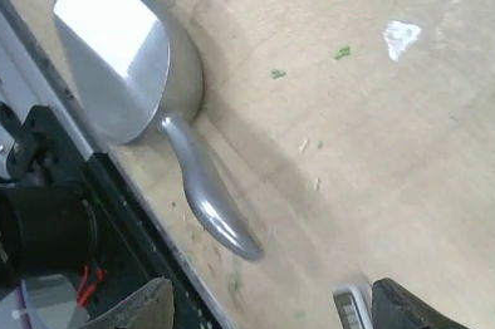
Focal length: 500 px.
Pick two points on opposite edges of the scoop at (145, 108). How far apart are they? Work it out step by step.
Physical size ≈ 7.1 cm
Opposite edges: (93, 126), (202, 90)
Size in pixels = √((202 - 93)² + (126 - 90)²) = 115 px
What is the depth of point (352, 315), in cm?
24.8
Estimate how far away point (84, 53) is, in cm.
29.8
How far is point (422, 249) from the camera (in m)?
0.231
